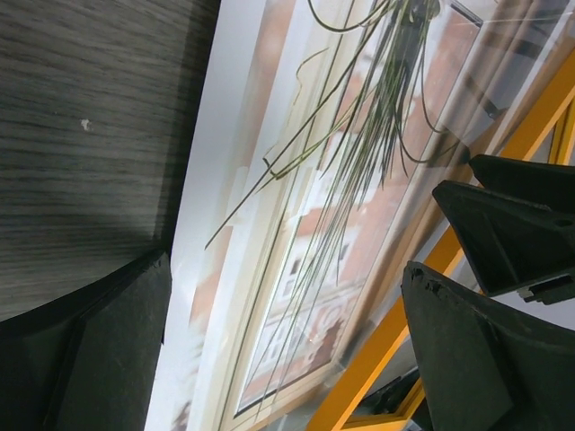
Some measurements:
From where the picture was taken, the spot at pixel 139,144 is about 0.124 m away.
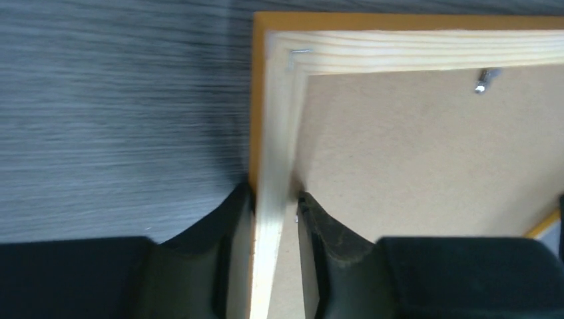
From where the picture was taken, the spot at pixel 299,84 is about 0.109 m away.
